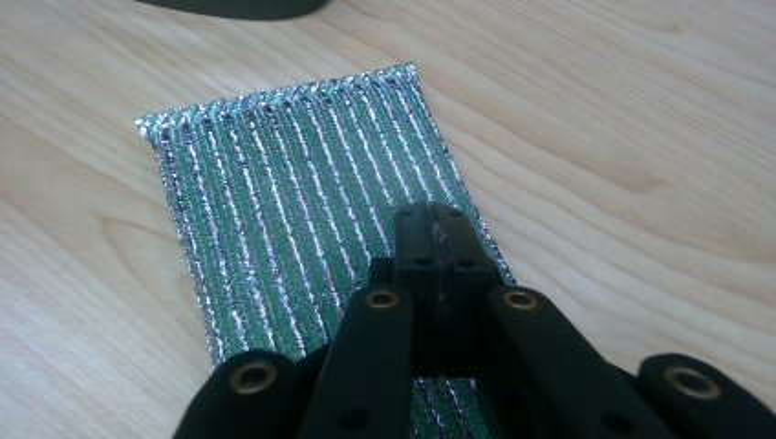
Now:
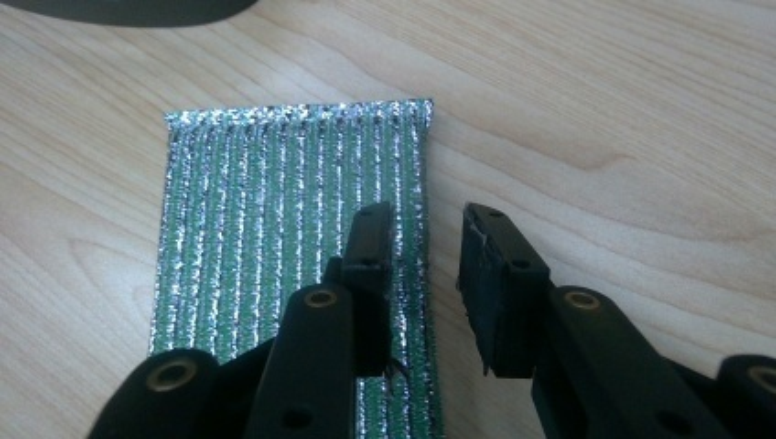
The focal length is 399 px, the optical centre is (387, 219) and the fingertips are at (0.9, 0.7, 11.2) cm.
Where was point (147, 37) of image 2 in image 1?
[206, 24]
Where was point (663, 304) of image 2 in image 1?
[715, 314]
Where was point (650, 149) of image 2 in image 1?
[683, 178]
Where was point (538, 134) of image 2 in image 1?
[588, 156]
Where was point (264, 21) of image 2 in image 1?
[329, 26]
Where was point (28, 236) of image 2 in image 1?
[47, 211]
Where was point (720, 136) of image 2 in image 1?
[733, 173]
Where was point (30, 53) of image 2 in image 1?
[68, 21]
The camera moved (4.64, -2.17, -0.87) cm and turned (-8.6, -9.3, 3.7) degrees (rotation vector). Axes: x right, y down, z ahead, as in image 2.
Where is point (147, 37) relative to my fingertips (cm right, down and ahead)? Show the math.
Same point in image 1: (206, 24)
Lens distortion: small
With the camera's turn undone = (206, 24) rotated by (8.6, 9.3, -3.7) degrees = (254, -30)
Disparity in x = 254 - 147 = 107 px
Pixels from centre = 254 - 387 = -133 px
Depth = (focal length * move right - pixels from centre * move ahead) / disparity = (399 * 4.64 - (-133) * (-0.87)) / 107 = (1851.36 - 115.71) / 107 = 1735.65 / 107 = 16.2 cm
Right of the camera = (x - centre x) * depth / focal length = (147 - 387) * 16.2 / 399 = -9.7 cm
Down from the camera = (y - centre y) * depth / focal length = (37 - 219) * 16.2 / 399 = -7.4 cm
From the fingertips = (right, down, depth) - fingertips = (-9.7, -7.4, 16.2) - (0.9, 0.7, 11.2) = (-10.6, -8.1, 5.0) cm
Between the fingers? no
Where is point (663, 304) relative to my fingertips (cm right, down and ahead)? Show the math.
Same point in image 1: (715, 314)
Lens distortion: small
With the camera's turn undone = (715, 314) rotated by (8.6, 9.3, -3.7) degrees = (836, 236)
Disparity in x = 836 - 663 = 173 px
Pixels from centre = 836 - 387 = 449 px
Depth = (focal length * move right - pixels from centre * move ahead) / disparity = (399 * 4.64 - 449 * (-0.87)) / 173 = (1851.36 - (-390.63)) / 173 = 2241.99 / 173 = 13.0 cm
Right of the camera = (x - centre x) * depth / focal length = (663 - 387) * 13.0 / 399 = 9.0 cm
Down from the camera = (y - centre y) * depth / focal length = (304 - 219) * 13.0 / 399 = 2.8 cm
From the fingertips = (right, down, depth) - fingertips = (9.0, 2.8, 13.0) - (0.9, 0.7, 11.2) = (8.1, 2.1, 1.8) cm
Between the fingers? no
